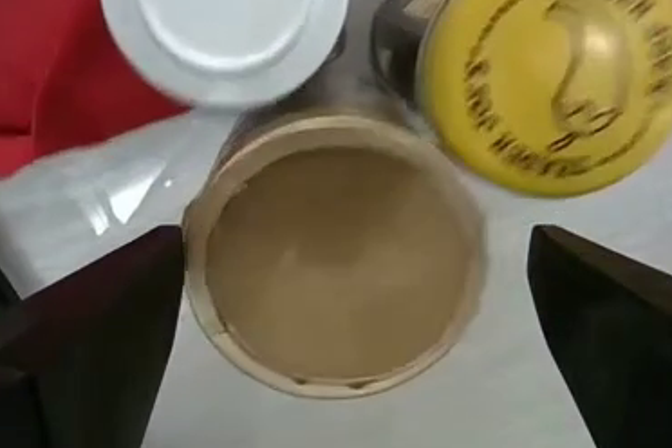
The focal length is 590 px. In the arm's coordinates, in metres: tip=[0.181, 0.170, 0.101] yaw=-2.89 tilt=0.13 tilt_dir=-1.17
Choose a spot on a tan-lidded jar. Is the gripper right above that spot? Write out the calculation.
Tan-lidded jar: at (335, 246)
Where the gripper would land: (362, 249)
Error right in the image ≈ -0.005 m
Error up in the image ≈ 0.000 m
Image right, in the arm's axes = (cos(yaw), sin(yaw)) = (cos(-2.89), sin(-2.89)) = (-0.969, -0.249)
Image up, in the arm's axes = (-sin(yaw), cos(yaw)) = (0.249, -0.969)
Move = error right * image right + error up * image up = -0.005 * (-0.969, -0.249) + 0.000 * (0.249, -0.969) = (0.005, 0.001) m
New position = tip + move = (0.181, 0.170) + (0.005, 0.001) = (0.186, 0.171) m
Distance to move = sqrt(0.005^2 + 0.001^2) = 0.005 m
Lined up (within 0.02 m)? 0.005 < 0.02, so yes
